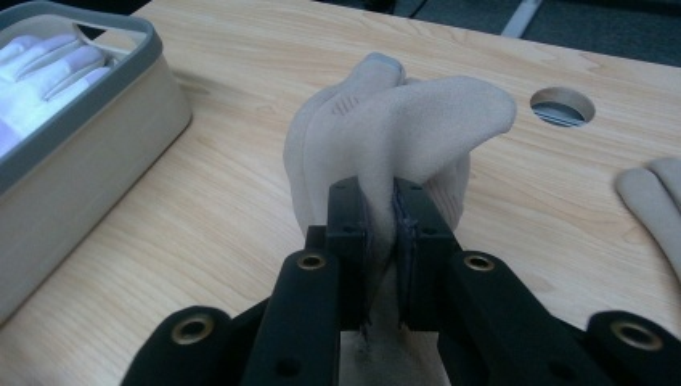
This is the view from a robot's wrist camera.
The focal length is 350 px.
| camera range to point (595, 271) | 22 centimeters. |
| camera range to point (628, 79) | 31 centimeters. |
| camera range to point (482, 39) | 36 centimeters. |
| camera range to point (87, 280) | 25 centimeters. |
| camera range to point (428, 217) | 8 centimeters. |
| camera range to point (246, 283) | 24 centimeters. |
